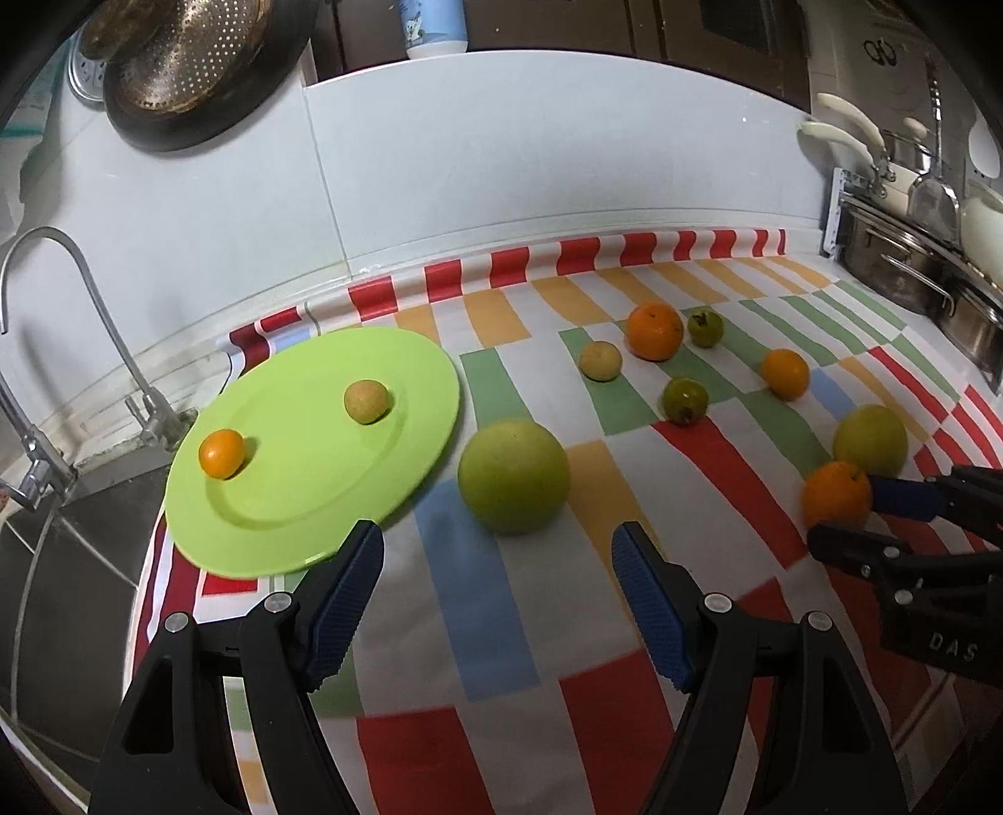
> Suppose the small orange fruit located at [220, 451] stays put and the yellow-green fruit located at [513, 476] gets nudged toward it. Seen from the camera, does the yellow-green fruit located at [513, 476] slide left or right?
left
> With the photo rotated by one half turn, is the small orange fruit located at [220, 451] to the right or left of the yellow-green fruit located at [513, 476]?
right
